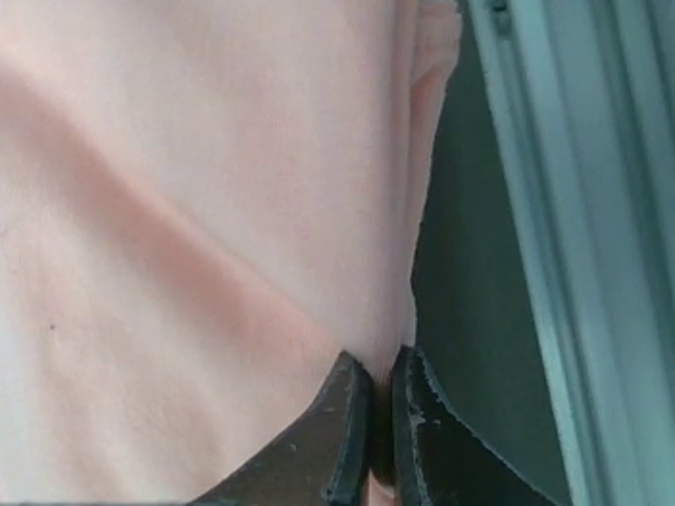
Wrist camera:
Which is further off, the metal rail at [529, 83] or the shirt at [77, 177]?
The metal rail sits farther back.
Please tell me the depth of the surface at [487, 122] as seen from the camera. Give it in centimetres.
That's 19.1 centimetres.
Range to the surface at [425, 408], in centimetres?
10.8 centimetres or so.
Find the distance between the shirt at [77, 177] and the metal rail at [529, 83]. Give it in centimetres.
Roughly 11.5 centimetres.
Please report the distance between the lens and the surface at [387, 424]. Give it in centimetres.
About 12.6 centimetres from the camera.
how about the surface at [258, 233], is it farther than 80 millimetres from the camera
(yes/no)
Yes.
